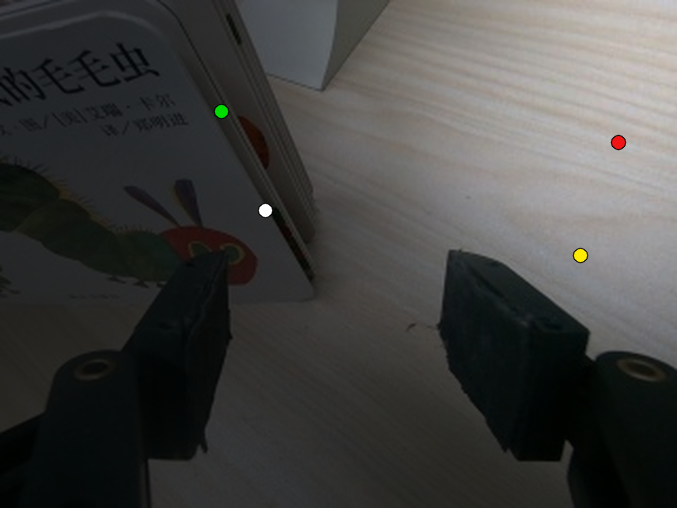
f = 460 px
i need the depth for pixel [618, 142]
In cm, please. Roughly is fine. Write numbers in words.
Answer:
Nineteen centimetres
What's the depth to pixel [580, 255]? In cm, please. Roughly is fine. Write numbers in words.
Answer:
Seventeen centimetres
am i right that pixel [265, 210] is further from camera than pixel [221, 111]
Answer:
Yes
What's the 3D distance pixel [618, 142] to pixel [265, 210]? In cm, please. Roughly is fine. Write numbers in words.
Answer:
Fourteen centimetres
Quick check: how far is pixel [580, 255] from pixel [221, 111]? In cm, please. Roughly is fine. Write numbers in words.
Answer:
Fourteen centimetres
